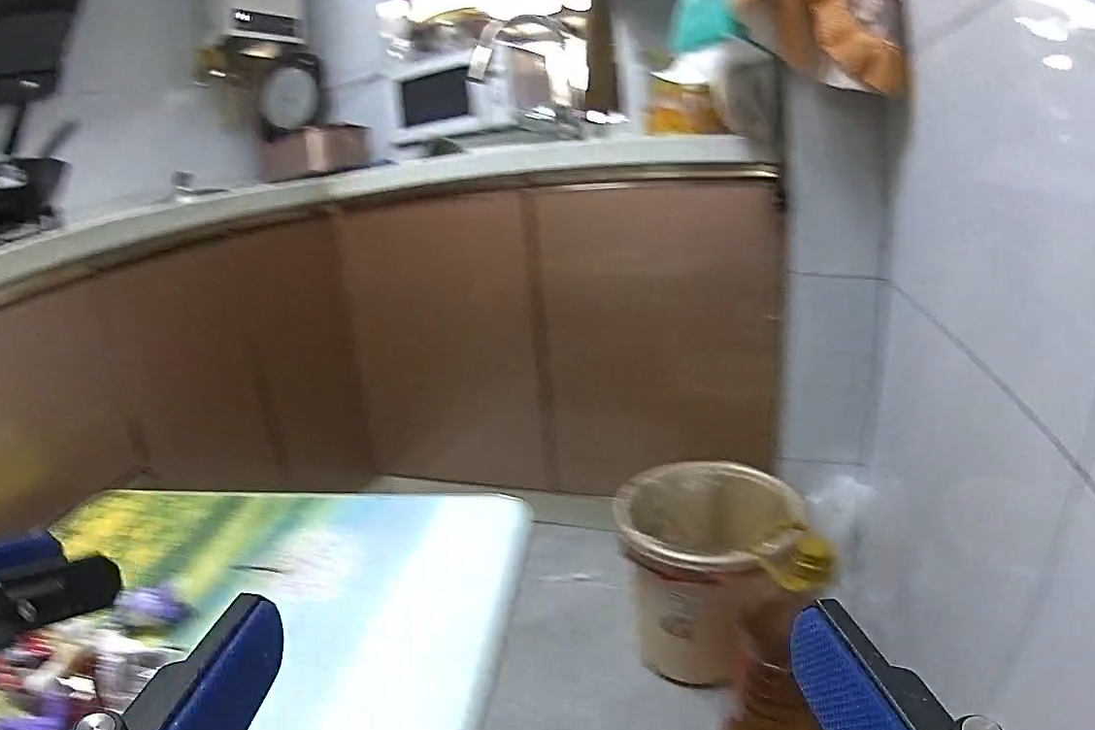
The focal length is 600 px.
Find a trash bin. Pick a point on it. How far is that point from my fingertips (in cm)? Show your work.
Where the fingertips would meet: pixel (543, 592), depth ≈ 12.9 cm
Trash bin: pixel (693, 526), depth ≈ 96.1 cm
Ahead = object depth - fingertip depth = 96.1 - 12.9 = 83.2 cm
Right of the fingertips ≈ 25.5 cm
Down from the fingertips ≈ 12.8 cm
Distance = sqrt(ahead^2 + right^2 + down^2) = sqrt(83.2^2 + 25.5^2 + 12.8^2) = 88.0 cm
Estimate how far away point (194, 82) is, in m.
1.296
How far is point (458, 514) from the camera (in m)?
0.544
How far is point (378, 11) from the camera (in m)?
1.485
